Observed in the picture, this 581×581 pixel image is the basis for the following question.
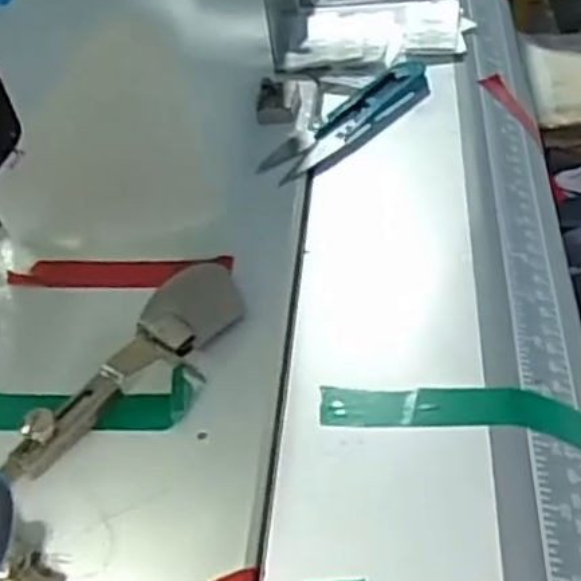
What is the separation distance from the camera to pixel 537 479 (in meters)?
0.297

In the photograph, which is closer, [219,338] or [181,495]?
[181,495]

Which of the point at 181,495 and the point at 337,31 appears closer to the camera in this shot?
the point at 181,495

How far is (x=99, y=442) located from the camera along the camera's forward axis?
33.2 cm

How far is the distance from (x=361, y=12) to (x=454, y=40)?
6.3cm

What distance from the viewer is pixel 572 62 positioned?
99.1cm

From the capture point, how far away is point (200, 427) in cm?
33.0

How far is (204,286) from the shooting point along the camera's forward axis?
375 millimetres

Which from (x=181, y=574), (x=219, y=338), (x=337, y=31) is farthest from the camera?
(x=337, y=31)

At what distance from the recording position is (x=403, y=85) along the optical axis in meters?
0.481

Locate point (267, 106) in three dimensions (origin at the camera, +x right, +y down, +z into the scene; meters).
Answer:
(-0.012, -0.097, 0.474)

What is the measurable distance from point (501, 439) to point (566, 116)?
2.236ft

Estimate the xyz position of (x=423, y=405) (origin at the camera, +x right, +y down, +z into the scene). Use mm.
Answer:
(48, 41, 322)

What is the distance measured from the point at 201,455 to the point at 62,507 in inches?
1.87

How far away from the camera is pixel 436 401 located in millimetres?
322

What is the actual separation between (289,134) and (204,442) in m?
0.196

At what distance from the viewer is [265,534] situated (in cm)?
29.7

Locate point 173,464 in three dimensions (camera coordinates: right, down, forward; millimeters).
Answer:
(-39, 59, 320)

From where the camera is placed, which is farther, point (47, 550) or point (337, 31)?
point (337, 31)

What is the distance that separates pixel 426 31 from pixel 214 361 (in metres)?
0.273

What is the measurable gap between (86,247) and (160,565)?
17.7 cm

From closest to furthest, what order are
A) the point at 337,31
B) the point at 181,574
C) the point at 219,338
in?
the point at 181,574 < the point at 219,338 < the point at 337,31

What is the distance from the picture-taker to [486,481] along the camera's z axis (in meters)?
0.309
